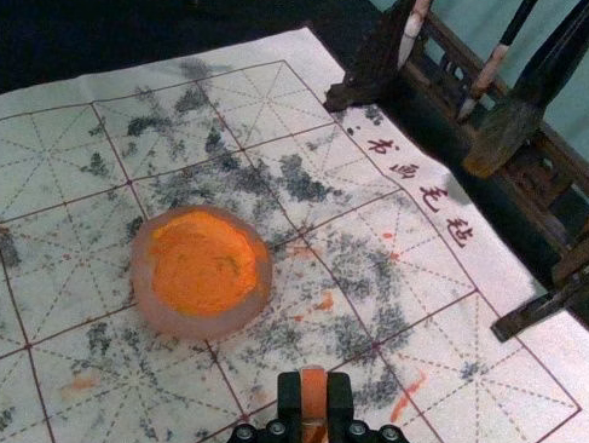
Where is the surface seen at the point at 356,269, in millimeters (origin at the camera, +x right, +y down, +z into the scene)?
(45, 35, 344)

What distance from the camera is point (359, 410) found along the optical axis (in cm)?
29.1

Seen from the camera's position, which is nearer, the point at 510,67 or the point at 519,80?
the point at 519,80

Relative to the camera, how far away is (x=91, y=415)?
0.266m

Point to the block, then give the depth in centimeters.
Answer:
[315, 395], 15.0 centimeters

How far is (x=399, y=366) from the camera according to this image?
0.311m

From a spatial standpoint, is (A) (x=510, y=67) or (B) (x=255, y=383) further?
(A) (x=510, y=67)

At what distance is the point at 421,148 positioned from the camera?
1.444ft

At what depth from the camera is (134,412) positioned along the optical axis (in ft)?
0.887

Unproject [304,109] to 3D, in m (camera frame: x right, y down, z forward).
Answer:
(0.009, -0.105, 0.451)

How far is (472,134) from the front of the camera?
369mm

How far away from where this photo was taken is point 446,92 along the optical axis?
0.384 m

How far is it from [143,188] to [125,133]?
0.063 metres

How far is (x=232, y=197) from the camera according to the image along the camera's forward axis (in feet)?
1.235

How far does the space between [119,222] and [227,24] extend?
0.906 feet

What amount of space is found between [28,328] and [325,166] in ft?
0.833

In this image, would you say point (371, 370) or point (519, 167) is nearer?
point (371, 370)

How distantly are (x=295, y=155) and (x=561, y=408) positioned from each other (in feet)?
0.890
